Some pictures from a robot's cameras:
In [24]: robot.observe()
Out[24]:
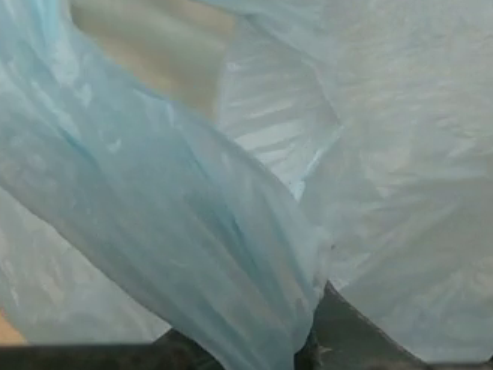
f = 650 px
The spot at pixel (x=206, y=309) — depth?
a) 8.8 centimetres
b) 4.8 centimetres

a

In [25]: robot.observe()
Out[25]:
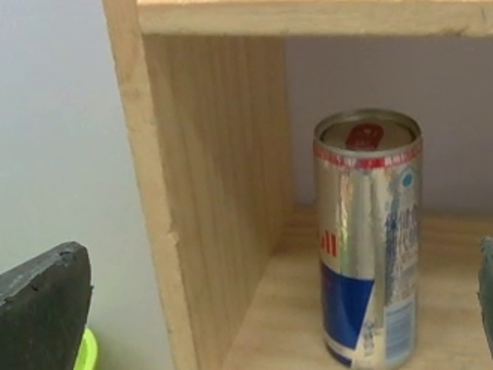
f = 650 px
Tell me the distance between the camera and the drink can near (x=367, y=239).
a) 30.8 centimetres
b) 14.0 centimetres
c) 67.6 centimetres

a

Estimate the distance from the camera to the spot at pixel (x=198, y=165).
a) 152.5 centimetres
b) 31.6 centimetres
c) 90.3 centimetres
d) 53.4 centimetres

b

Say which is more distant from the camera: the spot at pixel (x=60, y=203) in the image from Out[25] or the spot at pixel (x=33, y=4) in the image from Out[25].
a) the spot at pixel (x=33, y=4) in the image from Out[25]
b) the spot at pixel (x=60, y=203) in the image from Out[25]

b

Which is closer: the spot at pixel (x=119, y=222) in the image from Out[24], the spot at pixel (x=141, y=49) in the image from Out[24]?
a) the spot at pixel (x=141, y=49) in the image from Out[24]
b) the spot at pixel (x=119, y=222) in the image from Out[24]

b

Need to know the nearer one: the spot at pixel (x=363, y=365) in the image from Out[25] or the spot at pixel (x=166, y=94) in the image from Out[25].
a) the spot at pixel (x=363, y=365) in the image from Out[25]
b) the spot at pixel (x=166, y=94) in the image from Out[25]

b

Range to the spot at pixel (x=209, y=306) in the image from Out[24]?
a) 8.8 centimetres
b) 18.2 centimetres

a

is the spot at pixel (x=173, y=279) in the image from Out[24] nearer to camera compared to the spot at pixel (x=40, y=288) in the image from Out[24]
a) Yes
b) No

a

